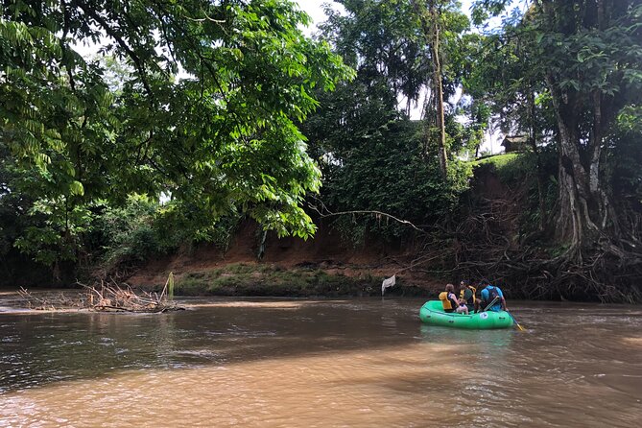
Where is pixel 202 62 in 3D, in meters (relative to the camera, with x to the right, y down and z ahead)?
(-1.61, -2.07, 6.36)

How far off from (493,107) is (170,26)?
1905 centimetres

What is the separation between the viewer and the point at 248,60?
610 cm

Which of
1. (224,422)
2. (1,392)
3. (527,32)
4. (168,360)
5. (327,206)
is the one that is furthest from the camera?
(327,206)

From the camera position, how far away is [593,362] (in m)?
8.22

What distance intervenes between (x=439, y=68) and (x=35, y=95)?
76.1 feet

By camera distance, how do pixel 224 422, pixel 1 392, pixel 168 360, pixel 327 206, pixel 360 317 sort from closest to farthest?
pixel 224 422
pixel 1 392
pixel 168 360
pixel 360 317
pixel 327 206

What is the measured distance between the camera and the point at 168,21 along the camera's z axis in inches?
281

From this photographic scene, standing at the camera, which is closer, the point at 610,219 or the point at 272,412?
the point at 272,412

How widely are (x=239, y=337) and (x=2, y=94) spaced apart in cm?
824

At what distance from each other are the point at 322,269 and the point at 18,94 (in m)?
22.0

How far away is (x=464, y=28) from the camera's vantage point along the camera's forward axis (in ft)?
81.3

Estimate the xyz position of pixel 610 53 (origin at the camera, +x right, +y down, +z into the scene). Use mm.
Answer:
(9670, -5363, 15523)

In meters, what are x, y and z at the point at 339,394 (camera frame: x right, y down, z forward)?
(0.25, 2.44, 6.27)

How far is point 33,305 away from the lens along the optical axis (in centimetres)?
1905

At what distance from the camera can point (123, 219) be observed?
3158 cm

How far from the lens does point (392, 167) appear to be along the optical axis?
24.6m

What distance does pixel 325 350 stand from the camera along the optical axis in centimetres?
952

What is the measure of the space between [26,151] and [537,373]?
7.65 metres

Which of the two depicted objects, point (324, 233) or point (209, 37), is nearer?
point (209, 37)

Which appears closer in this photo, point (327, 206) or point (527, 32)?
point (527, 32)

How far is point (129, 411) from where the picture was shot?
18.6ft

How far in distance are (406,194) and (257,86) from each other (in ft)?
59.5
